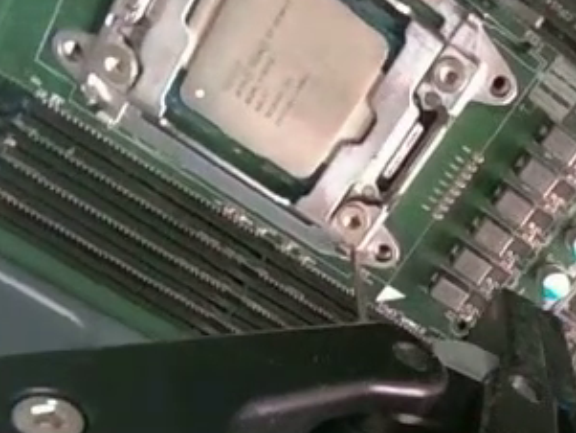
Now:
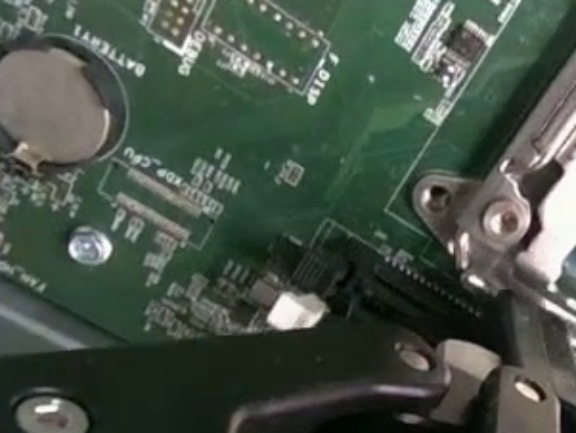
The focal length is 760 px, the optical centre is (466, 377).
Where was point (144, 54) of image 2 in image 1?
out of view
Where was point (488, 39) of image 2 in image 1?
out of view
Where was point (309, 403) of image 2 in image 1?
on the gripper
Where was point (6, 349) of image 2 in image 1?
out of view
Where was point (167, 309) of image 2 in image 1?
out of view
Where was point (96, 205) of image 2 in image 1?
out of view
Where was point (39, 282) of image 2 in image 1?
out of view
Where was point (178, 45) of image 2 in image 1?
out of view
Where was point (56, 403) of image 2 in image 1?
on the gripper
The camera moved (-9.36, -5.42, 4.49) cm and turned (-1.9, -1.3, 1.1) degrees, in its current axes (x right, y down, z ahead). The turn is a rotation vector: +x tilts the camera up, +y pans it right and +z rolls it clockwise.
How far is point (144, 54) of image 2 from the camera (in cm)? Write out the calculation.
In image 1: out of view, so can't triangulate
Depth ≈ 13.6 cm
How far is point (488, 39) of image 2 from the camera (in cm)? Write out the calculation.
In image 1: out of view, so can't triangulate
Depth ≈ 13.5 cm
